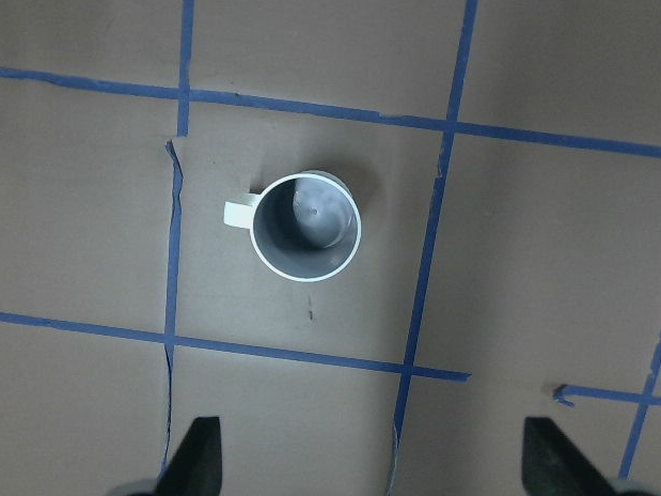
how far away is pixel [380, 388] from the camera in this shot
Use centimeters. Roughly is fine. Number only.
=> 50
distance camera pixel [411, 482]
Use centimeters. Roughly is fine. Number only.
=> 52
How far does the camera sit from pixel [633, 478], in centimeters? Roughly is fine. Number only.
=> 51
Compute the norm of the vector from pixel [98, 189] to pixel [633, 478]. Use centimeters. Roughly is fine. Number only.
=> 61
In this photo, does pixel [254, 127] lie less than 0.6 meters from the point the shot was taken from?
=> yes
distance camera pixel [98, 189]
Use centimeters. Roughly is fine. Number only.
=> 47
